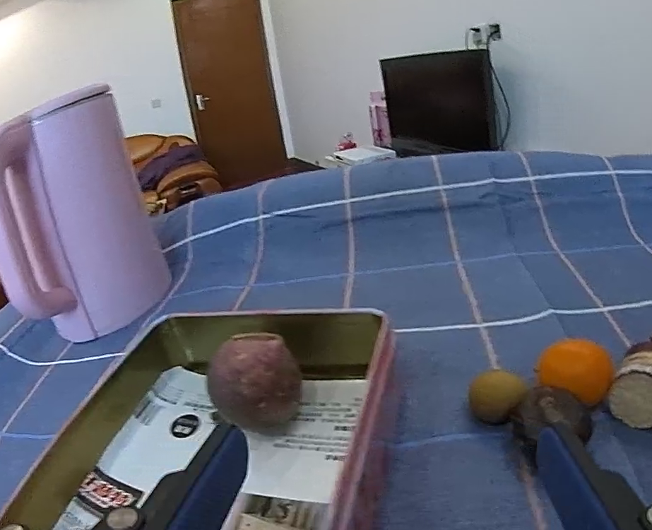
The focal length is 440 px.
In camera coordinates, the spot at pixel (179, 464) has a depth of 200mm.
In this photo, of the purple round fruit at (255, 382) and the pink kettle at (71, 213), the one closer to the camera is the purple round fruit.
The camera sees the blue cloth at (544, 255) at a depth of 322mm.
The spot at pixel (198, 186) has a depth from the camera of 3142mm.
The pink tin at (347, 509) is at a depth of 122mm.
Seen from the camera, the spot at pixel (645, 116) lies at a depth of 969mm.
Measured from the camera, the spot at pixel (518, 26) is 1322mm away.
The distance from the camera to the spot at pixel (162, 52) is 3584mm.
